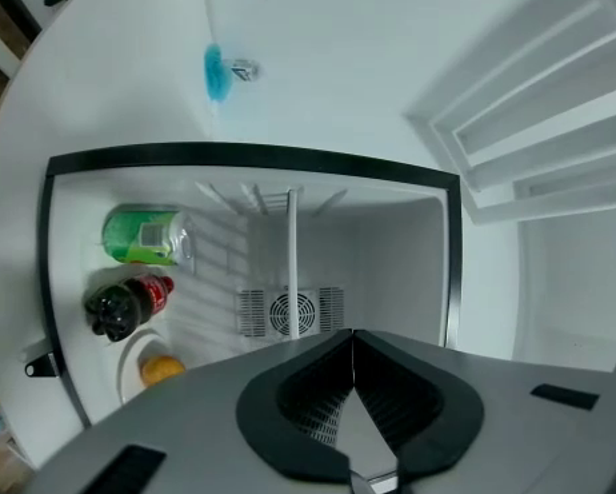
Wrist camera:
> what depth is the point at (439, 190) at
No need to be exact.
around 7in
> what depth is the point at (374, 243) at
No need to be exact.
around 13in
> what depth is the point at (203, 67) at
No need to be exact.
around 21in
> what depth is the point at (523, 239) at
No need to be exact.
around 42in
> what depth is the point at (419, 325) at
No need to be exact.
around 9in
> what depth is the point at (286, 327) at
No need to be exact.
around 15in
